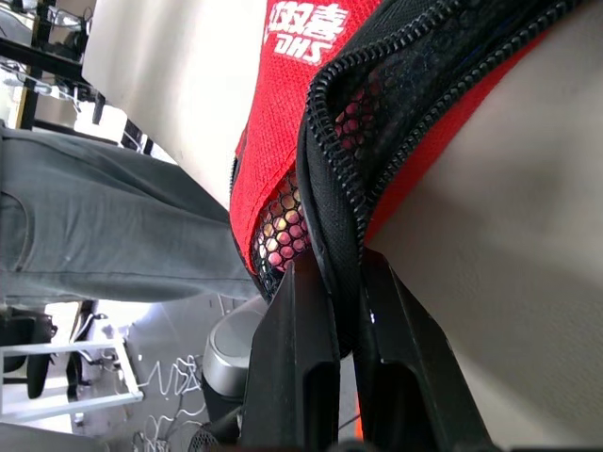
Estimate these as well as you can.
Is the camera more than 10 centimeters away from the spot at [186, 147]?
Yep.
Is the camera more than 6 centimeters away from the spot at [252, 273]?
Yep.
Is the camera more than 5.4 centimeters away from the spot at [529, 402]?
Yep.
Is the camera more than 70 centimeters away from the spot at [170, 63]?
Nope.
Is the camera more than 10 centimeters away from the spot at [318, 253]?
Nope.
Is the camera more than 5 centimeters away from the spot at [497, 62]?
Yep.
